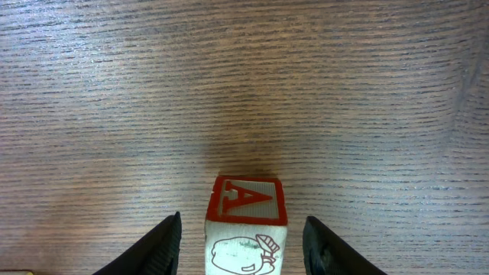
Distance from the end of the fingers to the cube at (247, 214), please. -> 1.1 centimetres
